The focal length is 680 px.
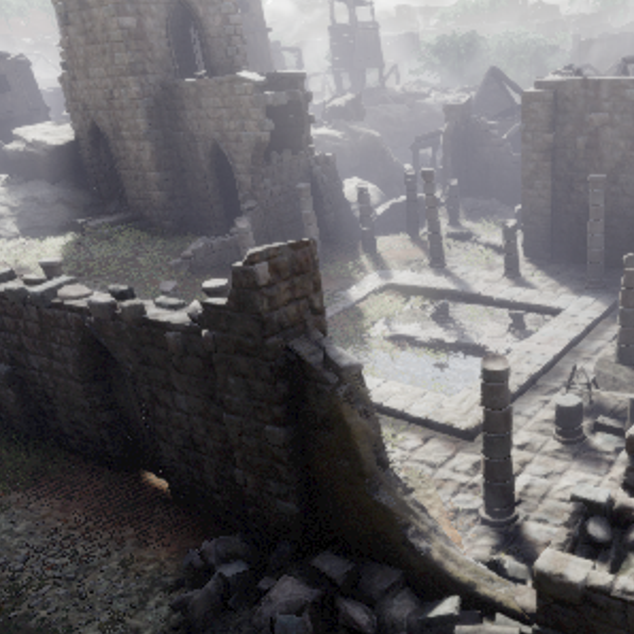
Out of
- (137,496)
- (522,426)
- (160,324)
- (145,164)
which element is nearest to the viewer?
(160,324)

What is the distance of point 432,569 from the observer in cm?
957

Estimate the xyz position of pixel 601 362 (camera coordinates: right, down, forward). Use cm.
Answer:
(747, 118, 1695)

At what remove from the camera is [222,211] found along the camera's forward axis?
31.4 m

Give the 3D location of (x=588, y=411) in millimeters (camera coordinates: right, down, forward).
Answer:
(6617, 2293, 15651)

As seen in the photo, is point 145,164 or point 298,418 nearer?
point 298,418

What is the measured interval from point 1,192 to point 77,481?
22.4 metres

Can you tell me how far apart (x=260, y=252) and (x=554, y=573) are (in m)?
5.67

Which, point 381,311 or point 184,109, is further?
point 184,109

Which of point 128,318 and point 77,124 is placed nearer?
point 128,318

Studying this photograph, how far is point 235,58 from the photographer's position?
3338cm

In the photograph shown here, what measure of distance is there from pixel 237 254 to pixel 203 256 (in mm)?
1757

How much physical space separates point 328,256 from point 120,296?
662 inches

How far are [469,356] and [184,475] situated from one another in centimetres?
1008

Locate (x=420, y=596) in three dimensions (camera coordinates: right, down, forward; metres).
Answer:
(1.59, 4.32, 9.98)

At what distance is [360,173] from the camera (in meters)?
44.2

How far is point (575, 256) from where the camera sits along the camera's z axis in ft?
89.2

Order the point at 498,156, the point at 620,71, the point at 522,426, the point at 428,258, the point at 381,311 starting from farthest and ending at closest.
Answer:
1. the point at 620,71
2. the point at 498,156
3. the point at 428,258
4. the point at 381,311
5. the point at 522,426

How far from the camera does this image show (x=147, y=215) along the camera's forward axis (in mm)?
33255

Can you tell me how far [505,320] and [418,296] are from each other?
3.75m

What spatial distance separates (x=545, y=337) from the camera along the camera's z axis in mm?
19397

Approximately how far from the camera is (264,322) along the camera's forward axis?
32.4ft

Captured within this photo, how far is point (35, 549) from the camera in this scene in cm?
1308
